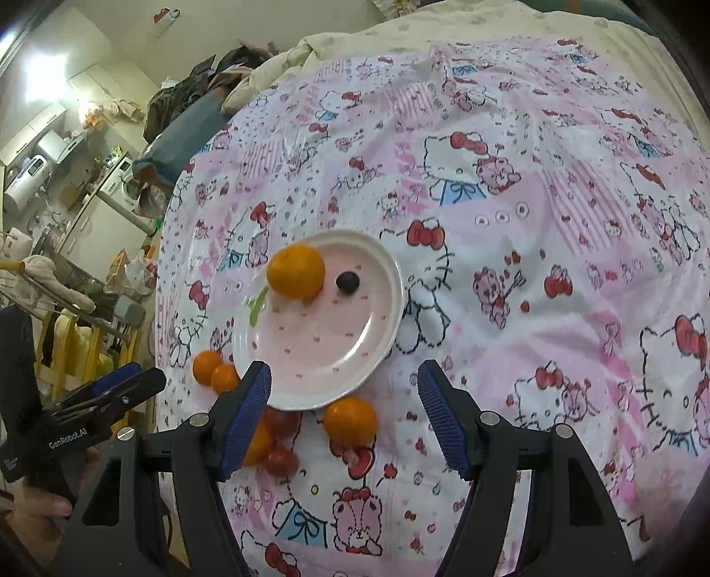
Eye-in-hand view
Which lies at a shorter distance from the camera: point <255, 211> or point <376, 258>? Point <376, 258>
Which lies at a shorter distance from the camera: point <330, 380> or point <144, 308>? Point <330, 380>
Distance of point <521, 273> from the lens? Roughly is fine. 204 millimetres
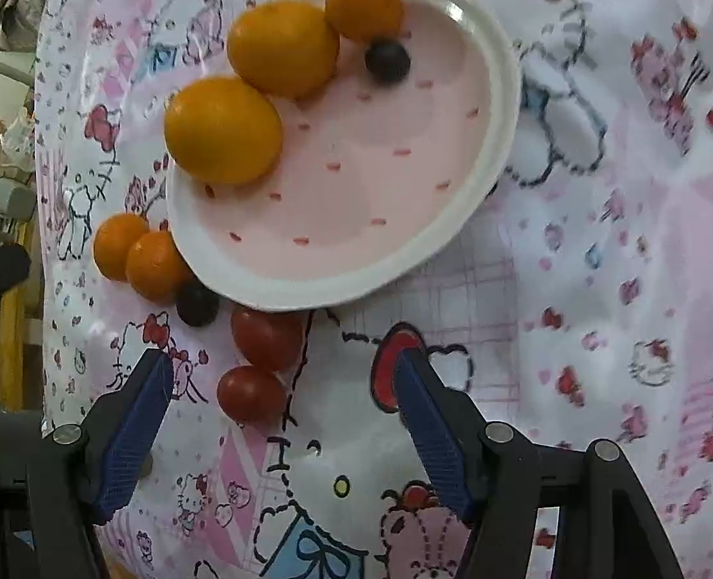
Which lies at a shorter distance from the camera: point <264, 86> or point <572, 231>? Point <572, 231>
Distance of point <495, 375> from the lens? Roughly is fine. 146 millimetres
